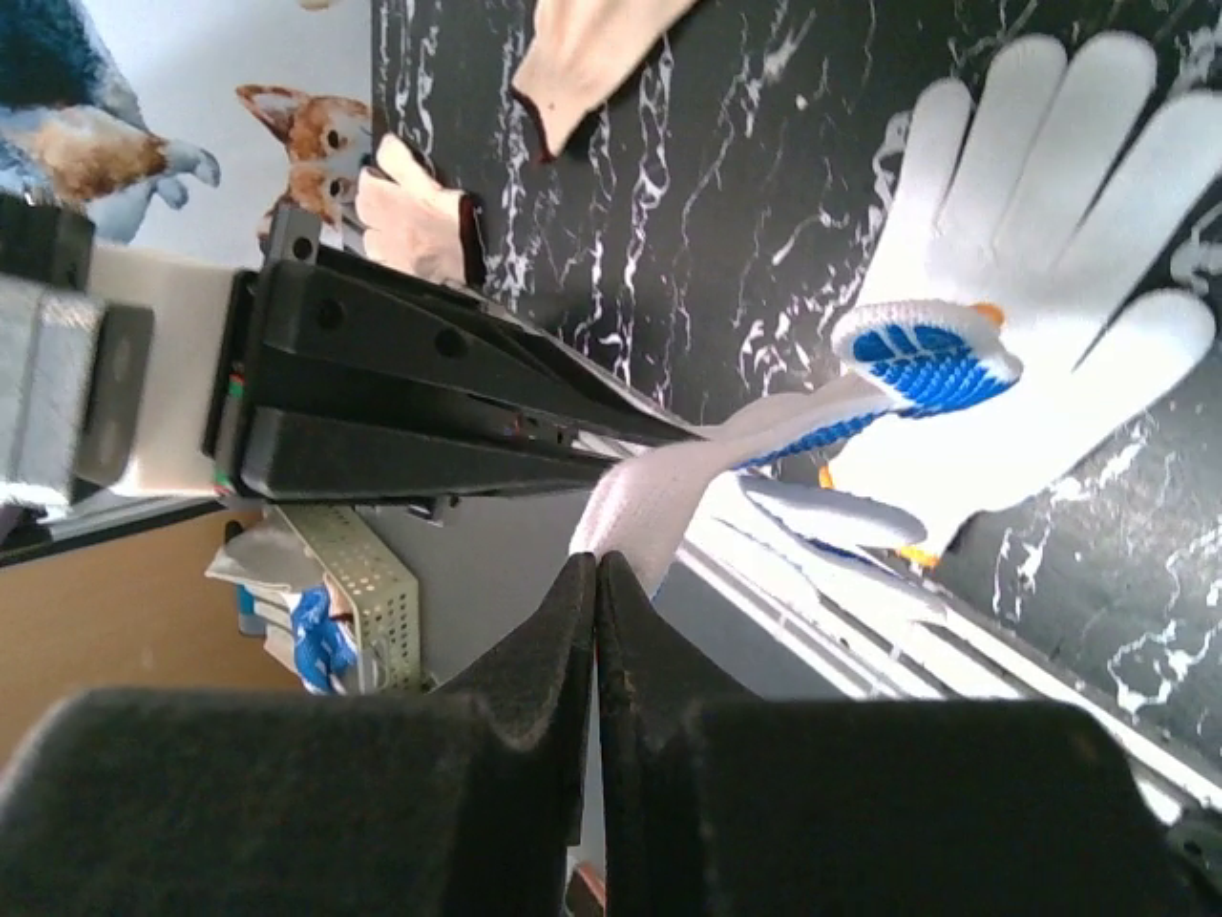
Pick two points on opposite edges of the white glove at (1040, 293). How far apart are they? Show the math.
Physical span ≈ 18.6 cm
Edges: (1000, 508), (1087, 44)
Span in pixels = sqrt((1087 - 1000)^2 + (508 - 44)^2) = 472 px
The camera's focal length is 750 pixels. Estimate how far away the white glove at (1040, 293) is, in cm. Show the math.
Distance from the camera = focal length * physical span / span in pixels = 750 * 18.6 / 472 = 29.6 cm
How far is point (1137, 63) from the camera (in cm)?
26.3
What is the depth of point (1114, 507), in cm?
30.7
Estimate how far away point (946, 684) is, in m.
0.393
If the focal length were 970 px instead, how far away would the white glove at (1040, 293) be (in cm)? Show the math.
Distance from the camera = focal length * physical span / span in pixels = 970 * 18.6 / 472 = 38.2 cm
